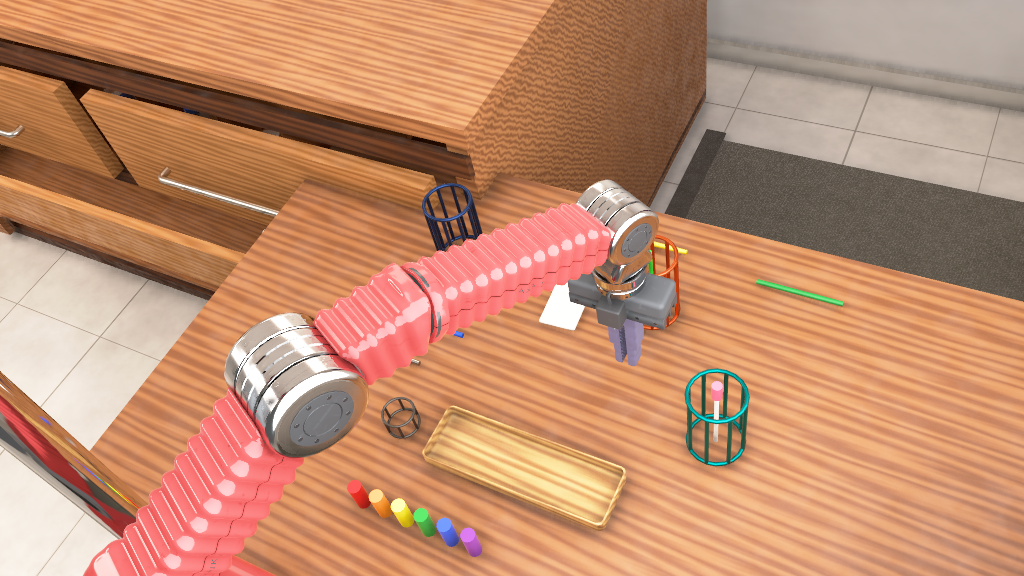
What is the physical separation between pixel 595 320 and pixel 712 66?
5.682 feet

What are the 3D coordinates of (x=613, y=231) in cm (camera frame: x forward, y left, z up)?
(100.9, -11.1, 6.2)

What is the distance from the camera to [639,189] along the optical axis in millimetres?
2455

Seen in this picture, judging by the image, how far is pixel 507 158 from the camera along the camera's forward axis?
5.494 feet

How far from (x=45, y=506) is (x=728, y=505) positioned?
1.841m

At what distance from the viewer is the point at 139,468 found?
1395 millimetres

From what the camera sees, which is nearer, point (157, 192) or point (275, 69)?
point (275, 69)

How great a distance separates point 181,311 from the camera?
103.66 inches

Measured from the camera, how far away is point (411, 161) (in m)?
1.607

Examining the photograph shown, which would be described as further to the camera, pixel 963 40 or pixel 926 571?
pixel 963 40

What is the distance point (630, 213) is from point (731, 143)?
177.5cm

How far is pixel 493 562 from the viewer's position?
1215mm

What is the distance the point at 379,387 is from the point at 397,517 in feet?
0.780

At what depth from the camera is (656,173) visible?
100.71 inches

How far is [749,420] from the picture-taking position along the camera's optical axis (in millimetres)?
1280

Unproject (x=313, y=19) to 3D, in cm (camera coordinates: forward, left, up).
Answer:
(171.0, 36.9, 50.0)

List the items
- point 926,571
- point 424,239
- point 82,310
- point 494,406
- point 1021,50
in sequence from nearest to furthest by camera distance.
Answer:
point 926,571 < point 494,406 < point 424,239 < point 1021,50 < point 82,310

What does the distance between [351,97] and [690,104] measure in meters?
1.396

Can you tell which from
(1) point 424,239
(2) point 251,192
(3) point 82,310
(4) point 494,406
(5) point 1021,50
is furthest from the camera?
(3) point 82,310

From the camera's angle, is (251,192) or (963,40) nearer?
(251,192)

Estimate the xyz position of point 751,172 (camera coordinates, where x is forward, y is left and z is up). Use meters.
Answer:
(2.594, -0.676, 0.326)

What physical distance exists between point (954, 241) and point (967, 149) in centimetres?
34.7

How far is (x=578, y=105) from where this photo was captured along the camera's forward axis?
191.2 cm
